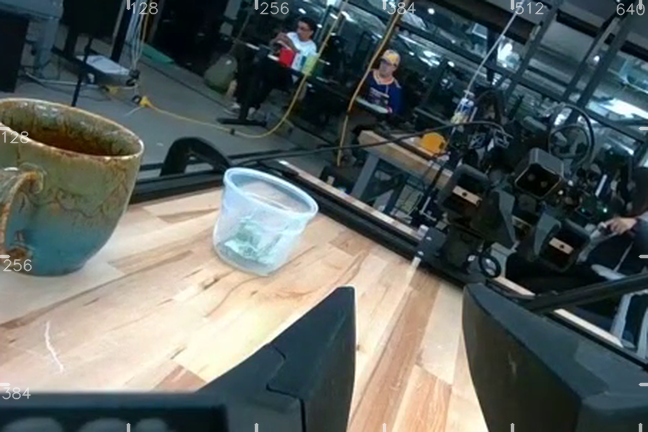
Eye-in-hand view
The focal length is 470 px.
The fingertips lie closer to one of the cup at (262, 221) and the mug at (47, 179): the mug.
